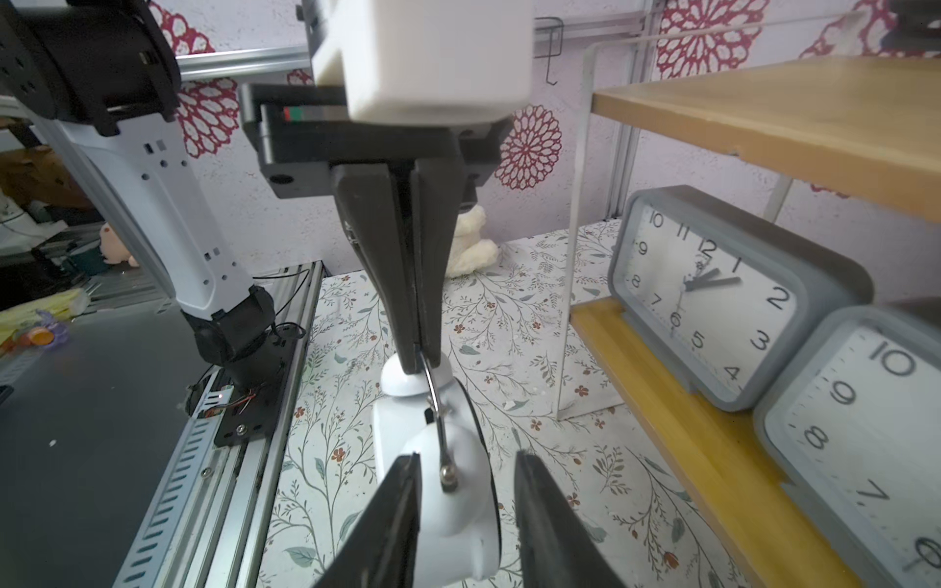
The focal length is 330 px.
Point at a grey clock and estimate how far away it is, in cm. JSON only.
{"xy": [727, 288], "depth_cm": 21.1}
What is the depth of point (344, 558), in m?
0.061
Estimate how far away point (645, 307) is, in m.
0.284
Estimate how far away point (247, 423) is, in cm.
43.0
